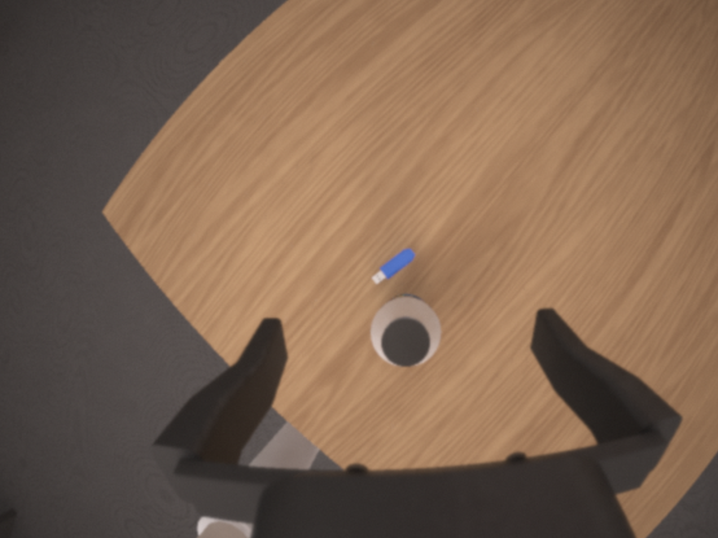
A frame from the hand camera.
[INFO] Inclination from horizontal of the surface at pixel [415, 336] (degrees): 0°
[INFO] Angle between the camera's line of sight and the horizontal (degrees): 83°
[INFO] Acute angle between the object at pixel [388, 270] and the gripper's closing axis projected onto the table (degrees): 36°
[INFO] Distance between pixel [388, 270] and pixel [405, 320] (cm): 15.6 cm
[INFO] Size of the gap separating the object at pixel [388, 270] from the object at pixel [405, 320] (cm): 1.9 cm
